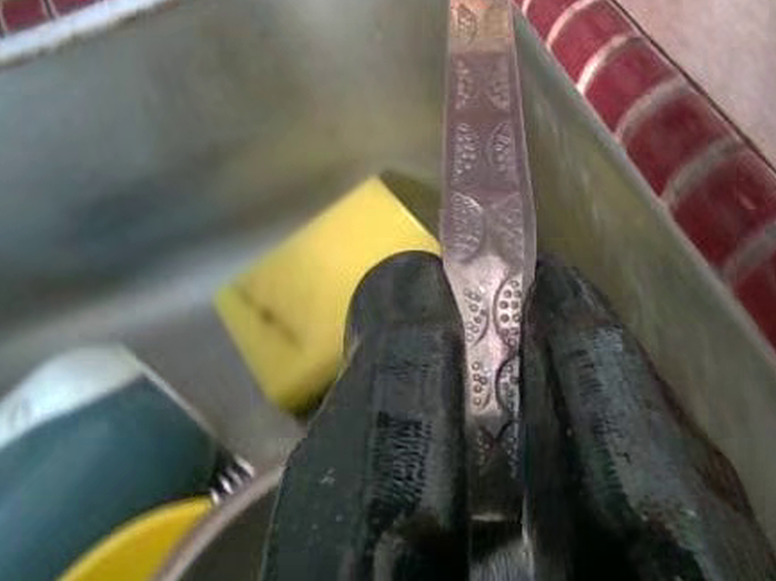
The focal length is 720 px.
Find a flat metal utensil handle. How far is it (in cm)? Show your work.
Location: (478, 113)
Endpoints: (444, 190), (531, 190)
Span in pixels = 531 − 444 = 87 px
Actual span ≈ 1.2 cm
Depth = focal length × actual span / span in pixels = 720 × 1.2 / 87 = 9.9 cm
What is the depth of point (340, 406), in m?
0.066
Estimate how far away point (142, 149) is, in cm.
28.8
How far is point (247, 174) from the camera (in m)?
0.308
